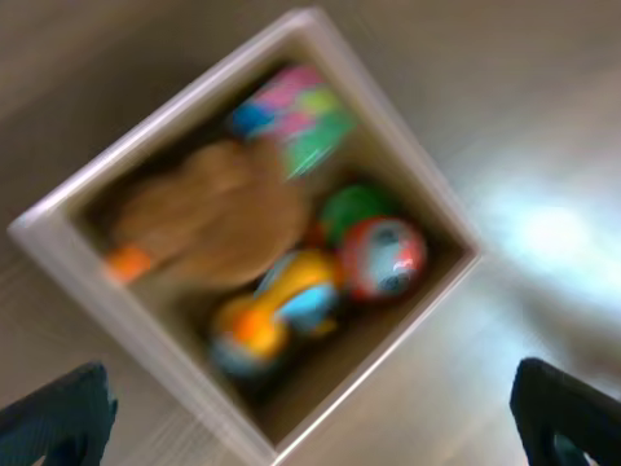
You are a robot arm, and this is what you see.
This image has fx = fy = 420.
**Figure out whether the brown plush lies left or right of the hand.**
Left

